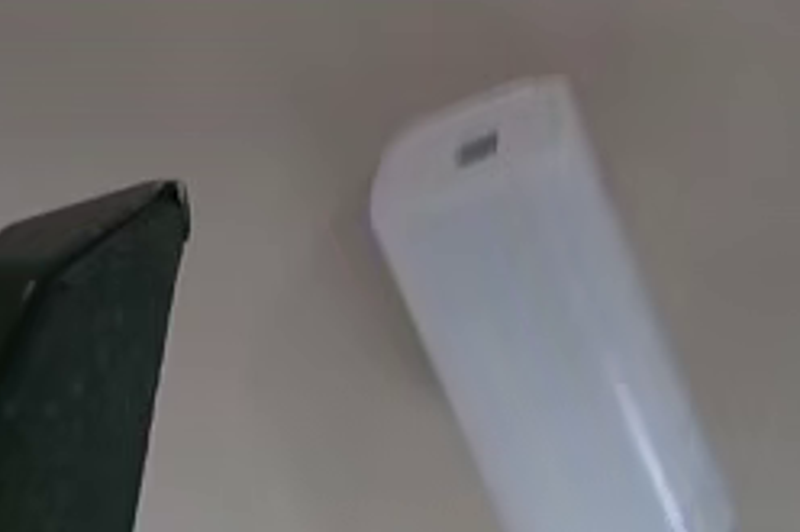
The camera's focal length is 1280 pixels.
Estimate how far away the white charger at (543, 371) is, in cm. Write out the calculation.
Physical span: about 2.2 cm
Opposite edges: (452, 407), (659, 326)
Span in the image = sqrt((659 - 452)^2 + (407 - 326)^2) = 222 px
Distance = focal length * physical span / span in the image = 1280 * 2.2 / 222 = 12.7 cm
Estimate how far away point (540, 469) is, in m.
0.12
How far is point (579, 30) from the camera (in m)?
0.14
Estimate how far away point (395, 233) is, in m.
0.12
